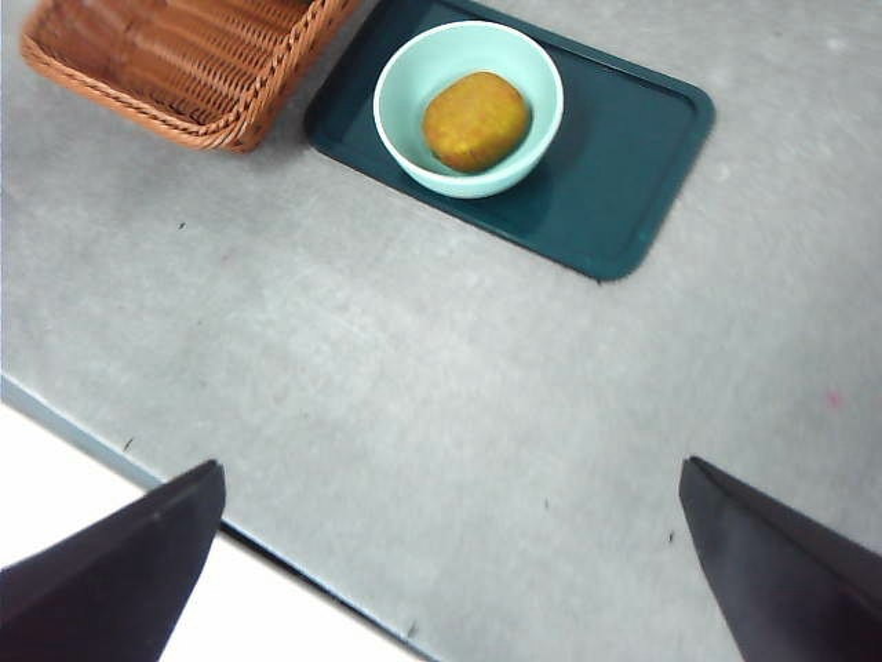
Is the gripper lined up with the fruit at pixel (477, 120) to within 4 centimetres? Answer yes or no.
No.
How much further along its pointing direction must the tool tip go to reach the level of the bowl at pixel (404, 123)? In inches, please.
The bowl at pixel (404, 123) is 13.4 inches ahead.
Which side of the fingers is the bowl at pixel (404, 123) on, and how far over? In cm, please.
For the bowl at pixel (404, 123): 3.3 centimetres left.
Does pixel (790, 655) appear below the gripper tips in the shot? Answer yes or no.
Yes.
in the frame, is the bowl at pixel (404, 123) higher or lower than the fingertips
The bowl at pixel (404, 123) is higher in the frame.
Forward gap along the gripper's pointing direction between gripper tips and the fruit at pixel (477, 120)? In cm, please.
Around 32.2 centimetres forward.
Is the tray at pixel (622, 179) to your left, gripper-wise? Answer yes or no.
No.
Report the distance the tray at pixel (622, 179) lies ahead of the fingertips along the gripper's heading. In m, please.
0.336 metres or so.
